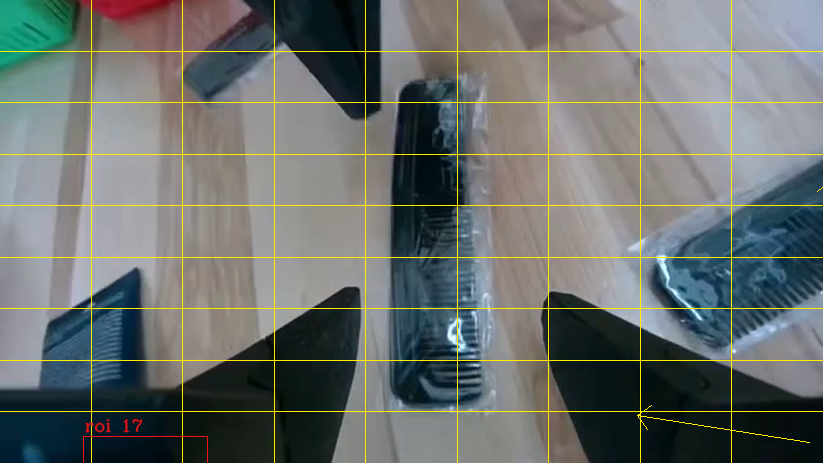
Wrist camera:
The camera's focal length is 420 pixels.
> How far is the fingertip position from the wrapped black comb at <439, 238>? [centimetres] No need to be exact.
4 centimeters
